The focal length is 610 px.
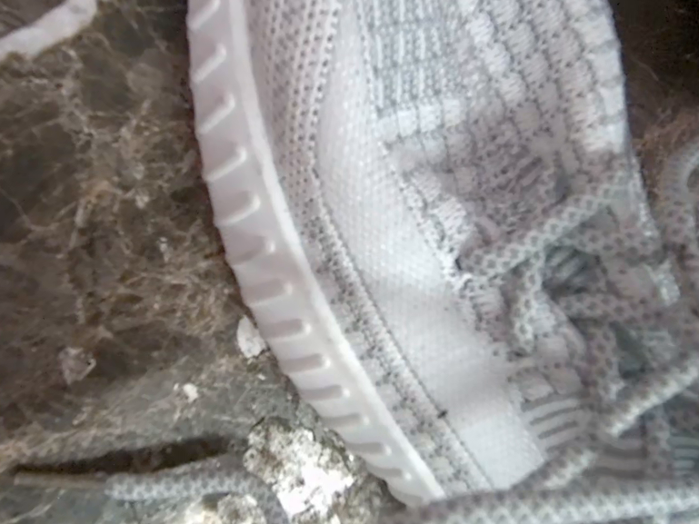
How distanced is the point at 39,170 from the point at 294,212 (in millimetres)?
51

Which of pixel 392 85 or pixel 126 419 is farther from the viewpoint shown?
pixel 126 419

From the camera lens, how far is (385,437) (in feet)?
0.382

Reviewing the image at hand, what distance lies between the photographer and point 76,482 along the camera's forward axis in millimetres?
126

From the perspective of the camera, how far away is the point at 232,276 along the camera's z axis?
0.134 meters

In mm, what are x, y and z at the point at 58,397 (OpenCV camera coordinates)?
(-59, 26, 122)

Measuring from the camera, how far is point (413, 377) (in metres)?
0.113

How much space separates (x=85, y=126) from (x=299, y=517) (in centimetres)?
9.7

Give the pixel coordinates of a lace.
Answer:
[484,499]

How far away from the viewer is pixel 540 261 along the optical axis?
0.119 m

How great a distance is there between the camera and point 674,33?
0.592ft

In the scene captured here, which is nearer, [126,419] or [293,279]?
[293,279]

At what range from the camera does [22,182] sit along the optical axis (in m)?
0.115

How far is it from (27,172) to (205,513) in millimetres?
79

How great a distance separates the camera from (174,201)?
12.7cm

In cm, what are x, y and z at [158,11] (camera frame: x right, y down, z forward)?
(-3.8, -4.6, 12.1)

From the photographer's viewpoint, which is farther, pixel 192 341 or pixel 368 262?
pixel 192 341
